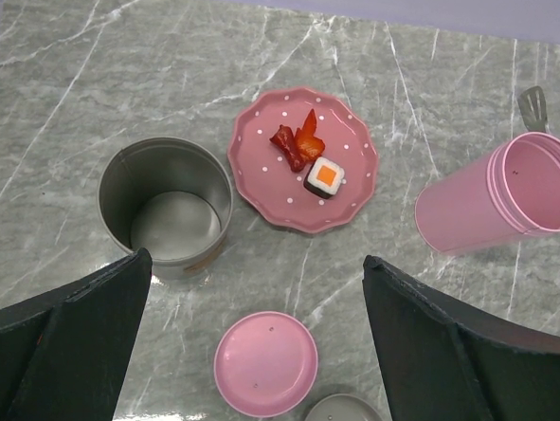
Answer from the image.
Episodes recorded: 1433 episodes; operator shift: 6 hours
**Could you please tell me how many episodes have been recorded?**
1433 episodes

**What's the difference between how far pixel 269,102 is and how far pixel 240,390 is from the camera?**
92 millimeters

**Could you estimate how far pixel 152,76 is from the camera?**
482 millimeters

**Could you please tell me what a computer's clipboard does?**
It temporarily holds copied or cut data so that it can be pasted elsewhere.

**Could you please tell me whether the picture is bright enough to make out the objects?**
Yes, it's evenly lit.

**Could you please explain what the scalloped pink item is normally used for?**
It is a plate, normally used for serving or holding food.

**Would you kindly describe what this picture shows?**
A robot gripper's dark jaws reach over a grey marbled surface holding pink plates, a dark round container, a pink cup-like container and some small food-like items.

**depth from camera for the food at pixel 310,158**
474 millimeters

